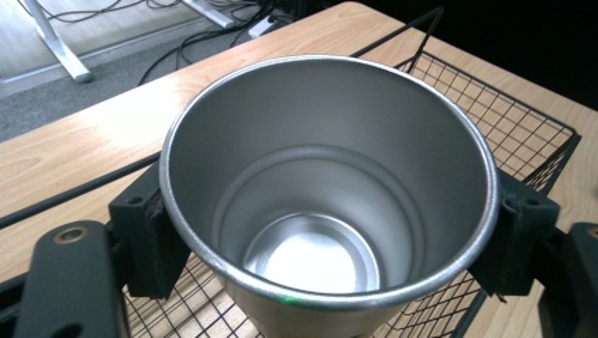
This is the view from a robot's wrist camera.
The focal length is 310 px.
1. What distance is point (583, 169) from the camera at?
The camera is 31.3 cm from point (583, 169).
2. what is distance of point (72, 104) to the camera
Roughly 122.9 cm.
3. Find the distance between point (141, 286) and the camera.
7.6 cm from the camera.
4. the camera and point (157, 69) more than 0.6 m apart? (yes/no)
yes
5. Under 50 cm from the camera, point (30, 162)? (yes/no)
yes
